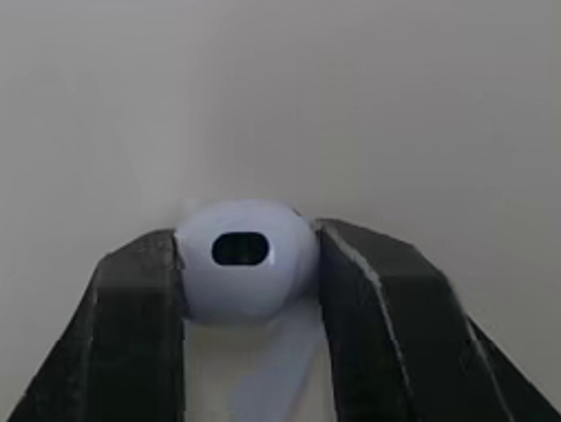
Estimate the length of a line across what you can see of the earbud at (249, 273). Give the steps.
True size ~ 1.3 cm
Opposite edges: (244, 202), (253, 323)
Size in pixels = sqrt((253 - 244)**2 + (323 - 202)**2) = 121 px
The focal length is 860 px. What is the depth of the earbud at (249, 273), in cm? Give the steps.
Depth = focal length * true size / size in pixels = 860 * 1.3 / 121 = 9.2 cm
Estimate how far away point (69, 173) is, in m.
0.104
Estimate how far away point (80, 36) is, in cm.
10.3
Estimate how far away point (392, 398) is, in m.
0.070
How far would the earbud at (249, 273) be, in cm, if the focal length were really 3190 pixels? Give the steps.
Depth = focal length * true size / size in pixels = 3190 * 1.3 / 121 = 34.3 cm
